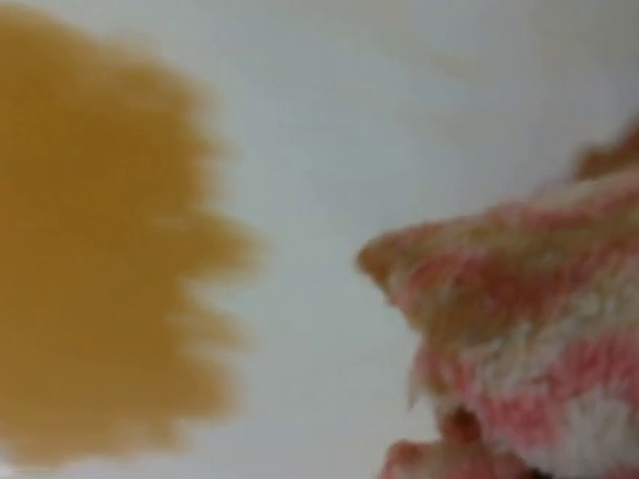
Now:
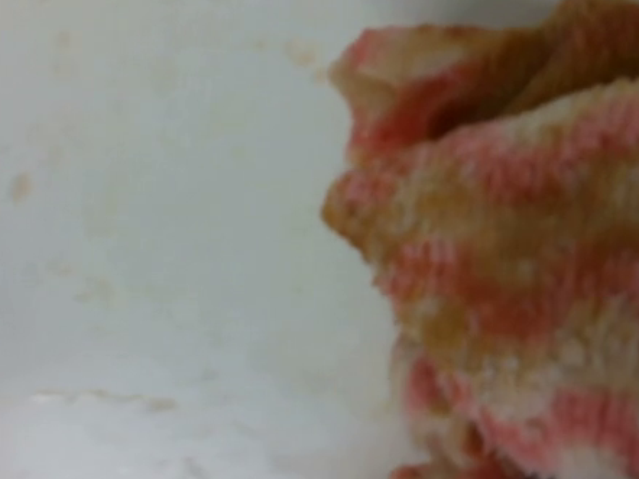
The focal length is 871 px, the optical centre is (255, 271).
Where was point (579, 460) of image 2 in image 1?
moved
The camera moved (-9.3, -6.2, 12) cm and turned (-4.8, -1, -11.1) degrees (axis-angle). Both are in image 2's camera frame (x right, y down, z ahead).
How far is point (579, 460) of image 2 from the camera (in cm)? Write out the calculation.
Match in image 1: it moved, so can't triangulate
Depth ≈ 9.6 cm
